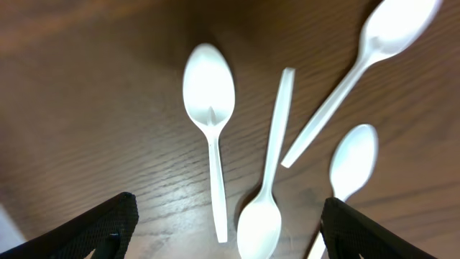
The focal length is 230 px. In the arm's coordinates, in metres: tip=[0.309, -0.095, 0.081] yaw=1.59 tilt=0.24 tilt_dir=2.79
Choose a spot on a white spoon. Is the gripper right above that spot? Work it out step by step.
White spoon: pixel (259, 222)
Going straight down, the gripper lands at: (218, 149)
Error right in the picture: about 0.036 m
Error up in the picture: about -0.065 m
Picture right, in the arm's axes = (cos(yaw), sin(yaw)) = (cos(1.59), sin(1.59)) = (-0.019, 1.000)
Picture up, in the arm's axes = (-sin(yaw), cos(yaw)) = (-1.000, -0.019)
Move = error right * picture right + error up * picture up = 0.036 * (-0.019, 1.000) + (-0.065) * (-1.000, -0.019) = (0.064, 0.037) m
Target = tip + move = (0.309, -0.095) + (0.064, 0.037) = (0.373, -0.058) m
Distance to move = sqrt(0.064^2 + 0.037^2) = 0.074 m
Lined up (within 0.02 m)? 0.074 >= 0.02, so no
